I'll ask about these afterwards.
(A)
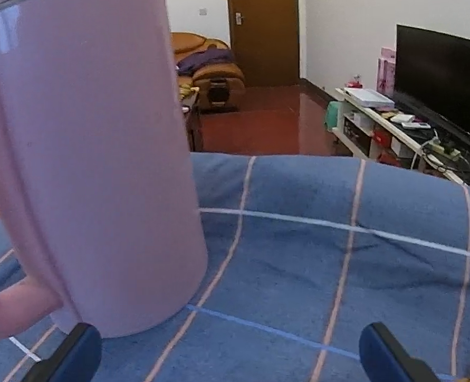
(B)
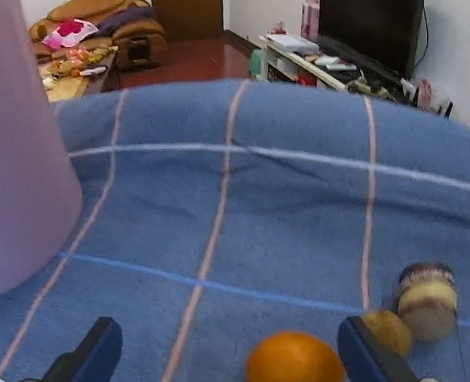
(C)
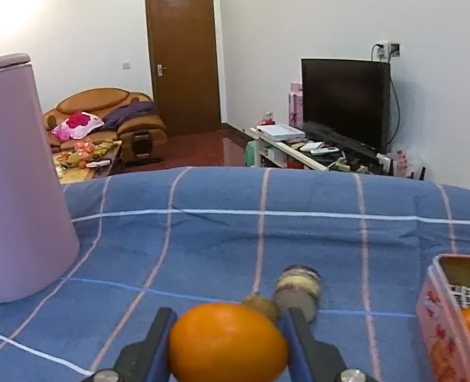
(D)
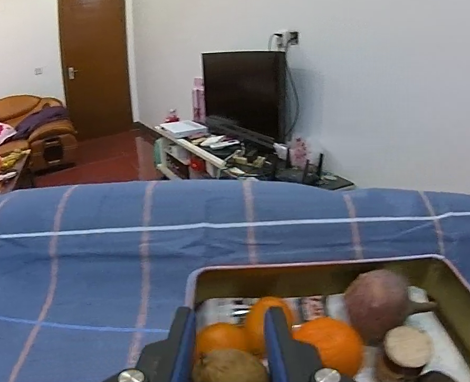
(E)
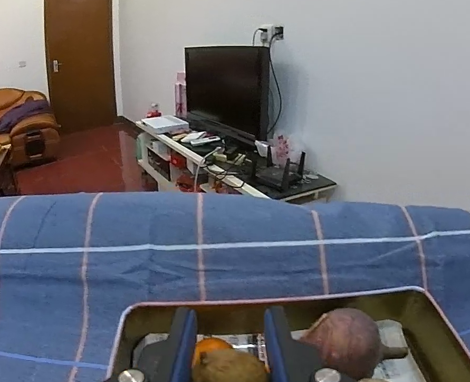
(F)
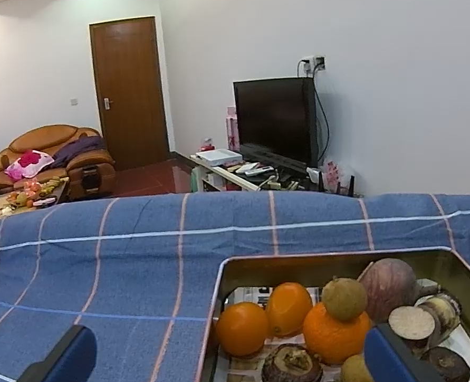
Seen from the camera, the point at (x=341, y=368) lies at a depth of 0.17 metres.
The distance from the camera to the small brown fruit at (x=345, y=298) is 0.17 metres.
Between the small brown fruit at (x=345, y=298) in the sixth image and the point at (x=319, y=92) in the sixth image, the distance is 1.59 metres.
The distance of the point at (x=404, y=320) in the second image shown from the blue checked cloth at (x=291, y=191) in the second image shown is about 0.10 metres.
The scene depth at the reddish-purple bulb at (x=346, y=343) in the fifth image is 0.15 metres.
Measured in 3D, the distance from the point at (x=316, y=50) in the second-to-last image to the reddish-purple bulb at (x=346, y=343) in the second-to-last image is 1.37 metres.
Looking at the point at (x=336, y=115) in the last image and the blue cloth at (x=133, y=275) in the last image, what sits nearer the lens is the blue cloth at (x=133, y=275) in the last image.
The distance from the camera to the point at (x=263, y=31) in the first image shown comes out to 3.78 metres.
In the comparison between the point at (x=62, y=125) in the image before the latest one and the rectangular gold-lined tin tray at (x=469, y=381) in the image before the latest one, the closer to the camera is the rectangular gold-lined tin tray at (x=469, y=381) in the image before the latest one.
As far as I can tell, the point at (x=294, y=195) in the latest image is 0.32 metres from the camera.
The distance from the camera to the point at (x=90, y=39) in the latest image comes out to 3.63 metres.
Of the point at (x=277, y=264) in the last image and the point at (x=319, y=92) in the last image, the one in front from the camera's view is the point at (x=277, y=264) in the last image.
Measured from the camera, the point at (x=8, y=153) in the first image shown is 0.12 metres away.
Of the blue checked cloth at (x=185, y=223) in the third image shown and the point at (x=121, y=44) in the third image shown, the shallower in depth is the blue checked cloth at (x=185, y=223) in the third image shown.
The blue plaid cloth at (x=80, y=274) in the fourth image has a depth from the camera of 0.25 metres.
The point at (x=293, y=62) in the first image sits 4.02 metres from the camera.
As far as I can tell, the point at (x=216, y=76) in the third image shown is 4.25 metres from the camera.
